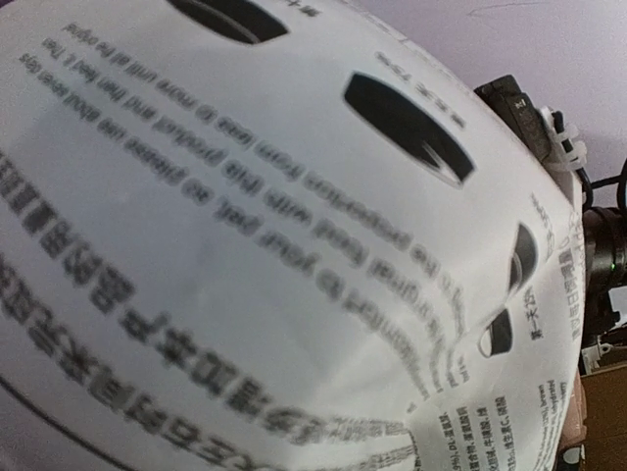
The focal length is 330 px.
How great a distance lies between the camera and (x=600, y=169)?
0.399m

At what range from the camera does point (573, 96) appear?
0.365 meters

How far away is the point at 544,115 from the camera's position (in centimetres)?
13.7

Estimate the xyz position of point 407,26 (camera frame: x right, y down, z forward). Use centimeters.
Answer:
(13.2, -34.0, 42.6)

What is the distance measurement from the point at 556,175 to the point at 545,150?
1.6 centimetres

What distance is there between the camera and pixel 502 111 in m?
0.145

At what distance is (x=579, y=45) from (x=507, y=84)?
1.294 ft

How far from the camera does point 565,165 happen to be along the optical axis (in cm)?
14.4

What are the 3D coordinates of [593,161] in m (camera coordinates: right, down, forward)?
(0.440, -0.136, 0.398)

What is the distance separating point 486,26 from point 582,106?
19.1 centimetres

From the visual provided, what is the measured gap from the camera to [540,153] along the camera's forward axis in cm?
14.4

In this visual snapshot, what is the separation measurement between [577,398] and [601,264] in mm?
635

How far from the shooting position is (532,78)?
38.4 centimetres

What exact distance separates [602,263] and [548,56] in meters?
0.403

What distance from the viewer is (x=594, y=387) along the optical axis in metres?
2.010

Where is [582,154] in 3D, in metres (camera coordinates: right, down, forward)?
(0.145, -0.050, 0.139)

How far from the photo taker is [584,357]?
92.2 centimetres

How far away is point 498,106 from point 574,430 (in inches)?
28.55
